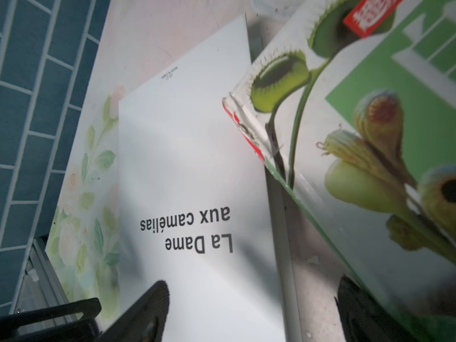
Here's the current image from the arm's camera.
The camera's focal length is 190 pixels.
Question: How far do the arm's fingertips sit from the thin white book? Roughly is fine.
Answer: 8 centimeters

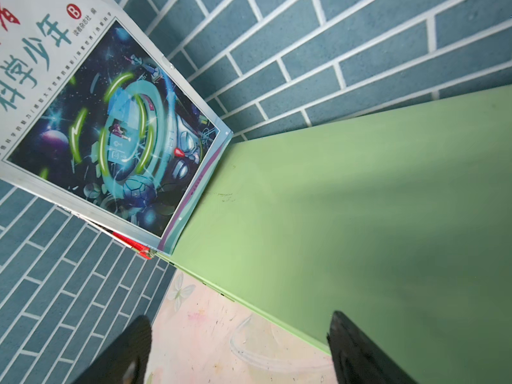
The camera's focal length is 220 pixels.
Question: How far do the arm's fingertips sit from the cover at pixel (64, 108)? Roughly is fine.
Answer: 26 centimeters

